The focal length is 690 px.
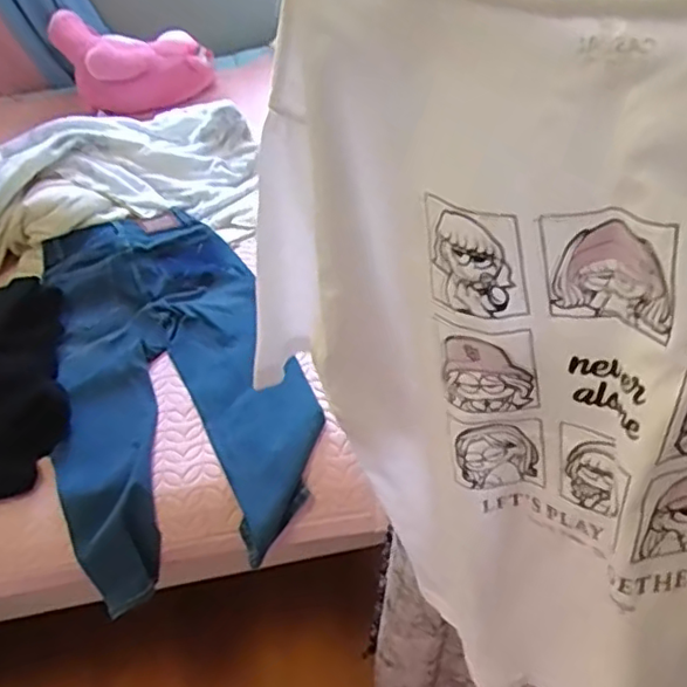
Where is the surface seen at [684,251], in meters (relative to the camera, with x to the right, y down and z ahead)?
(0.135, -0.037, 0.274)

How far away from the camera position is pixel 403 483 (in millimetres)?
538

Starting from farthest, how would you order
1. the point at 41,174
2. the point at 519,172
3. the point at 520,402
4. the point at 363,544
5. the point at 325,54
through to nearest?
1. the point at 41,174
2. the point at 363,544
3. the point at 520,402
4. the point at 325,54
5. the point at 519,172

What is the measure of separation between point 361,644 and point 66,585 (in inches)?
19.44

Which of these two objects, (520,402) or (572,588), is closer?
(520,402)

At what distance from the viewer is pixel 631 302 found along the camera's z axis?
30.9 cm

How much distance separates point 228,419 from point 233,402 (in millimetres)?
31

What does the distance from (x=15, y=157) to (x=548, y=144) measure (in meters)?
1.318

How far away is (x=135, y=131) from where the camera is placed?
150.9 centimetres

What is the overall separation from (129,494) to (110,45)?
107.5 centimetres

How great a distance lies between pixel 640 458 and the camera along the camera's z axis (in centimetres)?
33.6

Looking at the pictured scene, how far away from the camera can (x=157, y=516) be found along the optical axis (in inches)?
41.71

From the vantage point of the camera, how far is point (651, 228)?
10.89 inches

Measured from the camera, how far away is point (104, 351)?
4.103 feet

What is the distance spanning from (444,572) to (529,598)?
0.273 ft

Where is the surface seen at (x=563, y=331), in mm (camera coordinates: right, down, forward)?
(109, -6, 342)

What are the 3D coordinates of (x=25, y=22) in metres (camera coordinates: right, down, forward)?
(-0.702, -0.707, 1.509)

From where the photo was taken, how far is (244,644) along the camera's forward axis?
1184mm

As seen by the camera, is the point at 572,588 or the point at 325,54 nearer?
the point at 325,54

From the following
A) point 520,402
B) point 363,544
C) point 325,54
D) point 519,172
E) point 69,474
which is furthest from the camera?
point 363,544

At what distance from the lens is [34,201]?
133.7 centimetres

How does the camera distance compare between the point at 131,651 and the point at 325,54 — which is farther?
the point at 131,651

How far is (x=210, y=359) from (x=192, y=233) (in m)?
0.322
